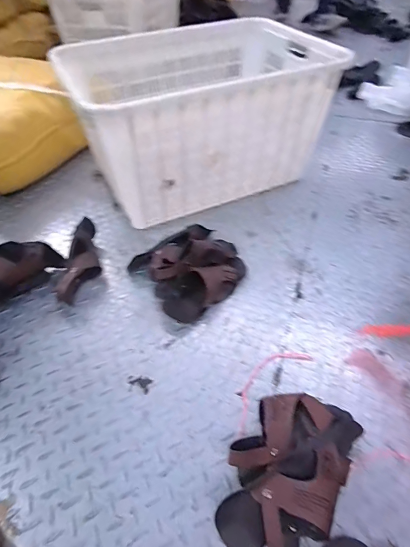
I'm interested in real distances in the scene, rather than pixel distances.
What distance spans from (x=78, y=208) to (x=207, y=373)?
27.57 inches

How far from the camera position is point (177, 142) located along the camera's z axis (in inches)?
33.73

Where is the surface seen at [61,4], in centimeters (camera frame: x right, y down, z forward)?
(-62.8, -117.9, 152.9)

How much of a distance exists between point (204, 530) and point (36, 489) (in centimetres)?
28.7

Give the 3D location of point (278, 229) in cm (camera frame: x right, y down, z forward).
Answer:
(21.2, -12.7, 101.1)

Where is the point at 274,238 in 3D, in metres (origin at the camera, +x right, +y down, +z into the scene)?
(0.196, -0.099, 0.990)

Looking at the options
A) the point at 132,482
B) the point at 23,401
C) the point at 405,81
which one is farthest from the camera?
the point at 405,81

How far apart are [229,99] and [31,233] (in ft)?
2.271

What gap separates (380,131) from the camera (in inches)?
54.44

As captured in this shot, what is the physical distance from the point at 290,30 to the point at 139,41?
0.510m

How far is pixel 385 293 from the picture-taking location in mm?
858

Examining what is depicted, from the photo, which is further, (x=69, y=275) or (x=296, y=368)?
(x=69, y=275)

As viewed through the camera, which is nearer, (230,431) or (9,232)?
(230,431)

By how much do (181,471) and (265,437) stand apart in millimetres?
156

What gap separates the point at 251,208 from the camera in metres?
1.073

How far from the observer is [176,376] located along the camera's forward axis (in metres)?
0.719

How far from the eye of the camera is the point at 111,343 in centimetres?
76.9

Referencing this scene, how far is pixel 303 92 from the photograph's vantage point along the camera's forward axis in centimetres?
91.9

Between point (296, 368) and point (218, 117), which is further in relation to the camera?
point (218, 117)

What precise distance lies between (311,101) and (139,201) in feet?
1.783

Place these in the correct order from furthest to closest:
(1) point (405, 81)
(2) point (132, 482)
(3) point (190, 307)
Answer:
1. (1) point (405, 81)
2. (3) point (190, 307)
3. (2) point (132, 482)

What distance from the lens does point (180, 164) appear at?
915mm

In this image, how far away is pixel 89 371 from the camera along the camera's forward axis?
726 millimetres
